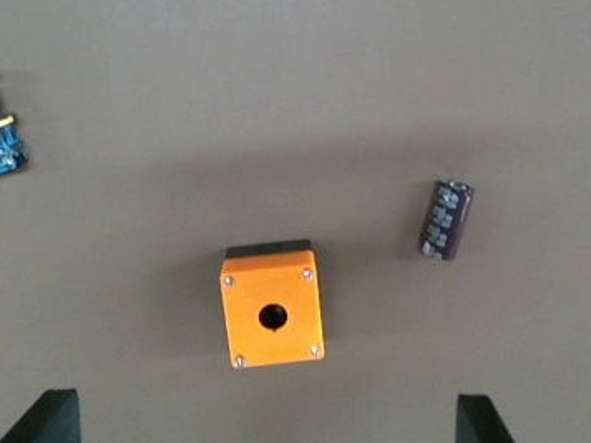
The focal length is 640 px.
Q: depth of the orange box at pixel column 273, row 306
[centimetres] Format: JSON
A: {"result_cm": 50.0}
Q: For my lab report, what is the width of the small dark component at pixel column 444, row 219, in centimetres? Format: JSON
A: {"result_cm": 3.2}
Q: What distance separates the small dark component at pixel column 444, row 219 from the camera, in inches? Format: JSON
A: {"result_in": 20.5}
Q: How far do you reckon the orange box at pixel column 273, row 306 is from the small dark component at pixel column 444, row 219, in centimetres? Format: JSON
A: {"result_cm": 15.4}
